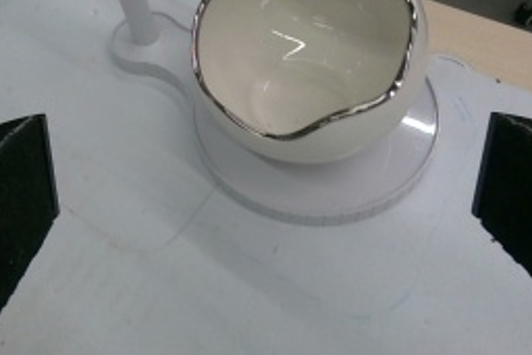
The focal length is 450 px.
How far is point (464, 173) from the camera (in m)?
0.285
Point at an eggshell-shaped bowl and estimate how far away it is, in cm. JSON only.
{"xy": [308, 34], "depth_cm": 30.5}
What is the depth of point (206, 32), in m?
0.275
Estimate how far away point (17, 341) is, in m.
0.255
